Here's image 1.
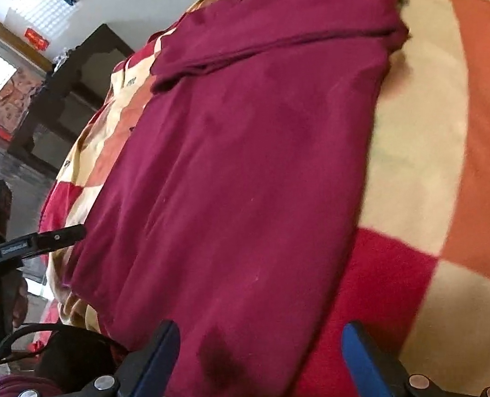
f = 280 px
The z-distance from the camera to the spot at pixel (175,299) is 18.6 cm.
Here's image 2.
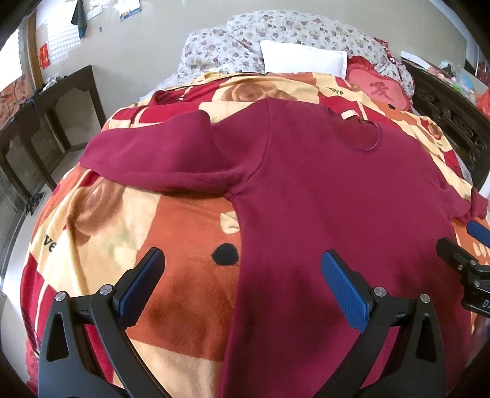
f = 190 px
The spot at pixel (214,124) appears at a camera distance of 27.8 cm.
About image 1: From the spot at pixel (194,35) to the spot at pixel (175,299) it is 41.1 cm.
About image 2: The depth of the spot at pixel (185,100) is 38.9 cm.
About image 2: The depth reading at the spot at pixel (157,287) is 15.5 cm.
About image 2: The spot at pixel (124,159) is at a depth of 24.0 cm.
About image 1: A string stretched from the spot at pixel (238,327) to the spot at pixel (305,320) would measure 3.8 cm.
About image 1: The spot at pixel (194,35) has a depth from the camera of 41.0 cm.
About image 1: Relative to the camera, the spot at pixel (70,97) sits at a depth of 216.4 cm.
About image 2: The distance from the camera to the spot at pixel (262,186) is 21.7 cm.
